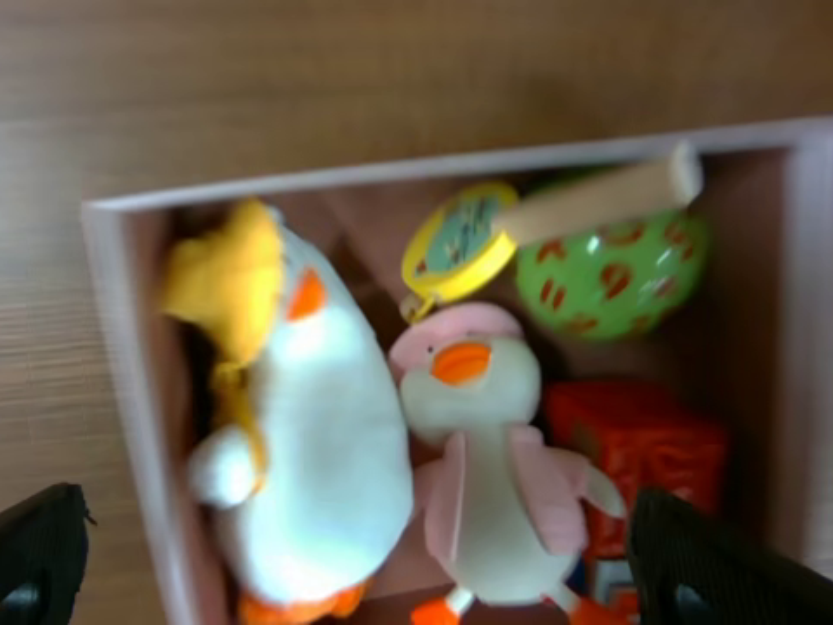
left or right the yellow hat at [223, 294] - left
side offset the white plush duck at [299, 469] - 2 cm to the left
range to the red box at [620, 419] from gripper tips - 13 cm
